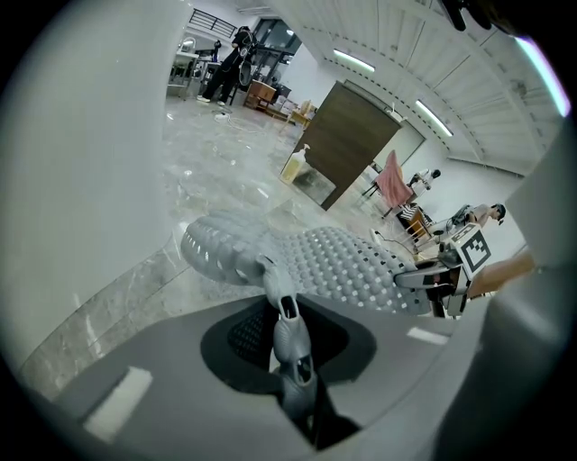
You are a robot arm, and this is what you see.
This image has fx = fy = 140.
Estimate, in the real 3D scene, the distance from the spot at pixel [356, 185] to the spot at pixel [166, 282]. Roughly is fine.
277 cm

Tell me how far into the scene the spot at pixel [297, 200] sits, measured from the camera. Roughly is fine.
91 cm

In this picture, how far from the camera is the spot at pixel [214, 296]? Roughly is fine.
35 cm

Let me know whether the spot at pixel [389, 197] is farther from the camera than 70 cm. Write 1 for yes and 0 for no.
1

